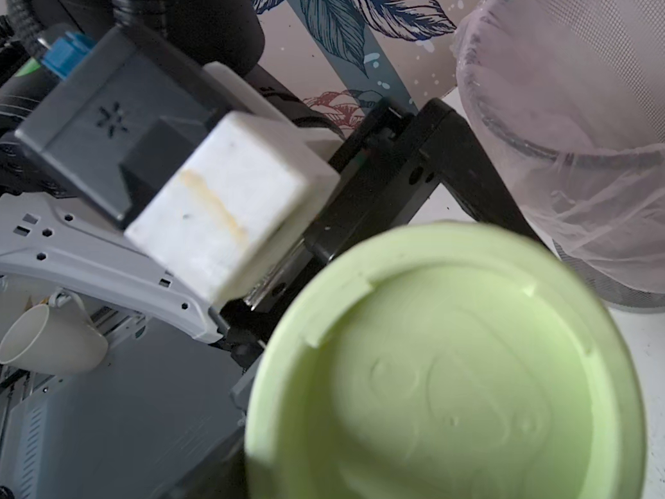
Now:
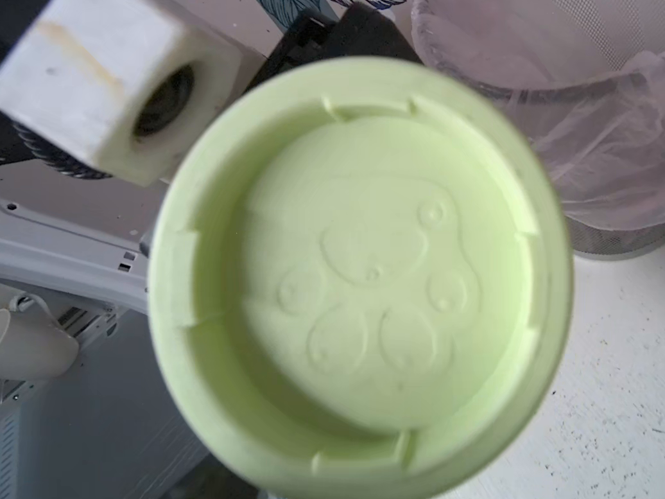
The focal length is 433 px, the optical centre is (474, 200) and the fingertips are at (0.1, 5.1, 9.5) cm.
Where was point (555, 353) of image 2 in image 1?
out of view
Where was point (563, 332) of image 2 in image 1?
[638, 490]
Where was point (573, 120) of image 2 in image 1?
[617, 187]
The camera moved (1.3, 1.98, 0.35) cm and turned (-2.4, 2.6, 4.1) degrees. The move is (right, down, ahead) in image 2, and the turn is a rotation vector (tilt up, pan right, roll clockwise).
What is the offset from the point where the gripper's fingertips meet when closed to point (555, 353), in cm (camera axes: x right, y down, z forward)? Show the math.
Same point in image 1: out of view, so can't triangulate
Depth ~ 7.8 cm
Right of the camera ~ 1.5 cm
Down from the camera ~ 2.6 cm
From the fingertips = (right, down, depth) - fingertips = (1.5, 2.6, 7.8) - (0.1, 5.1, 9.5) = (1.4, -2.5, -1.7) cm
Is that point where the fingertips would close? no
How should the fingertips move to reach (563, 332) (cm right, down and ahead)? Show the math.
Same point in image 1: (638, 490)
Lens distortion: small, but non-square pixels can throw off triangulation
Depth ~ 7.8 cm
Right of the camera ~ 1.6 cm
Down from the camera ~ 2.2 cm
From the fingertips = (right, down, depth) - fingertips = (1.6, 2.2, 7.8) - (0.1, 5.1, 9.5) = (1.5, -2.9, -1.7) cm
Is that point where the fingertips would close? no
